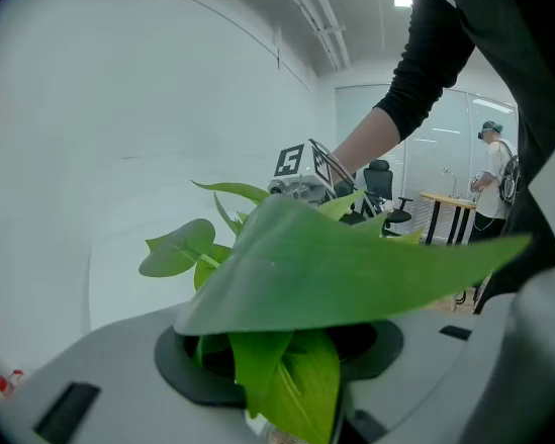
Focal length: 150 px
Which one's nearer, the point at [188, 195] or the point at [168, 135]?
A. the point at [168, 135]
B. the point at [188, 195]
A.

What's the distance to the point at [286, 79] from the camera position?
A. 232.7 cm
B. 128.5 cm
B.

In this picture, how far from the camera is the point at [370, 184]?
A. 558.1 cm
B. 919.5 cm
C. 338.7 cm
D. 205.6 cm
D.

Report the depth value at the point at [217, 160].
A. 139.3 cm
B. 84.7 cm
B.

